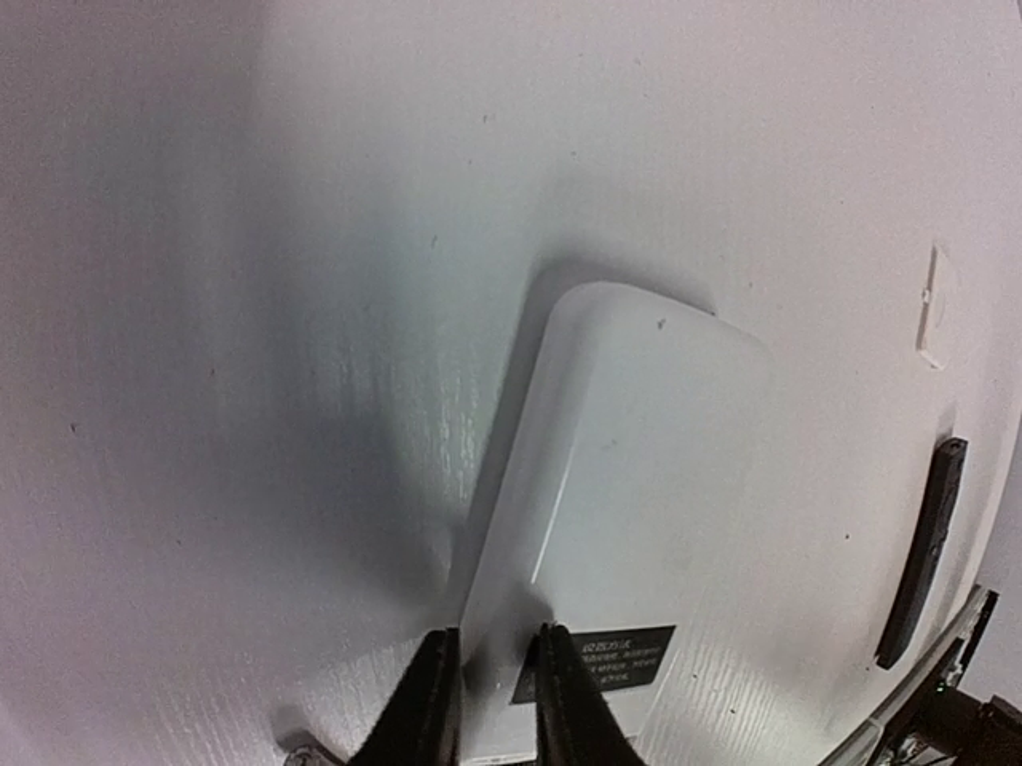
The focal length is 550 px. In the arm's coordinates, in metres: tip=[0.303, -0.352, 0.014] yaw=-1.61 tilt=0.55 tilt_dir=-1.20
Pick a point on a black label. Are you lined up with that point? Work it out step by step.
Black label: pixel (599, 655)
Spot straight below the gripper: (494, 654)
Error right in the picture ≈ 0.021 m
Error up in the picture ≈ -0.005 m
Picture right, in the arm's axes = (cos(yaw), sin(yaw)) = (cos(-1.61), sin(-1.61)) = (-0.039, -0.999)
Picture up, in the arm's axes = (-sin(yaw), cos(yaw)) = (0.999, -0.039)
Move = error right × picture right + error up × picture up = 0.021 × (-0.039, -0.999) + (-0.005) × (0.999, -0.039) = (-0.006, -0.021) m
Target = tip + move = (0.303, -0.352) + (-0.006, -0.021) = (0.297, -0.373) m
Distance to move = √((-0.006)² + (-0.021)²) = 0.022 m
Lined up (within 0.02 m)? 0.022 ≥ 0.02, so no
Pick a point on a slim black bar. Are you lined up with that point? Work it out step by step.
Slim black bar: pixel (925, 551)
Spot straight below the gripper: (494, 654)
Error right in the picture ≈ 0.267 m
Error up in the picture ≈ -0.077 m, ignoring height (the point only appears above the landing spot because of the viewpoint)
Picture right, in the arm's axes = (cos(yaw), sin(yaw)) = (cos(-1.61), sin(-1.61)) = (-0.039, -0.999)
Picture up, in the arm's axes = (-sin(yaw), cos(yaw)) = (0.999, -0.039)
Move = error right × picture right + error up × picture up = 0.267 × (-0.039, -0.999) + (-0.077) × (0.999, -0.039) = (-0.087, -0.264) m
Target = tip + move = (0.303, -0.352) + (-0.087, -0.264) = (0.216, -0.616) m
Distance to move = √((-0.087)² + (-0.264)²) = 0.278 m
Lined up (within 0.02 m)? 0.278 ≥ 0.02, so no
